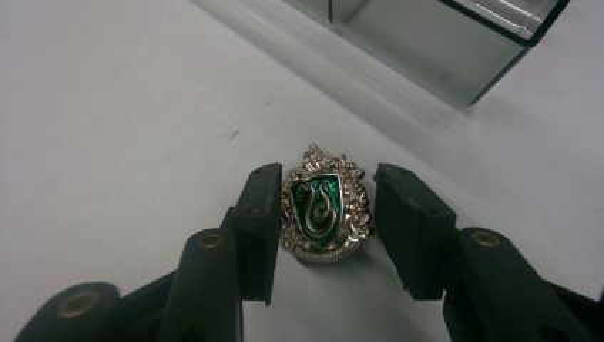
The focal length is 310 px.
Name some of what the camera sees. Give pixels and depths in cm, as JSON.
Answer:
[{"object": "small silver brooch", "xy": [324, 207], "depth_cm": 10.5}, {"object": "box", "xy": [428, 36], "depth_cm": 9.5}]

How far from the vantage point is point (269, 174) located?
90 millimetres

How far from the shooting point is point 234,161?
0.12 metres

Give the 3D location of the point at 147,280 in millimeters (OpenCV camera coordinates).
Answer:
(-56, 40, 112)

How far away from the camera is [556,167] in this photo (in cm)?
10.9

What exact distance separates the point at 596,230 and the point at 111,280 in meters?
0.17

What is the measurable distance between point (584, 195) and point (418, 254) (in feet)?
0.27

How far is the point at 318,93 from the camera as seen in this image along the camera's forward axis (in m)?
0.12

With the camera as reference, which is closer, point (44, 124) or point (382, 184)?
point (382, 184)

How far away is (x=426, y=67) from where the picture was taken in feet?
0.36

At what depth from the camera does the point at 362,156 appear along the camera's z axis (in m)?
0.12

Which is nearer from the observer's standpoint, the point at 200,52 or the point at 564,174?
the point at 564,174

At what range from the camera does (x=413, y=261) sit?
0.232 ft

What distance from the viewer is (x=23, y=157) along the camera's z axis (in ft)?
0.43

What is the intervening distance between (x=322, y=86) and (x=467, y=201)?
7.0 cm

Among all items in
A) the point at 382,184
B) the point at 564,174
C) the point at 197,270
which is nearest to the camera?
the point at 197,270

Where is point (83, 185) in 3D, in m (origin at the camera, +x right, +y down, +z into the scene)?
(-0.088, 0.006, 0.124)

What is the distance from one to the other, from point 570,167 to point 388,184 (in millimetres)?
76
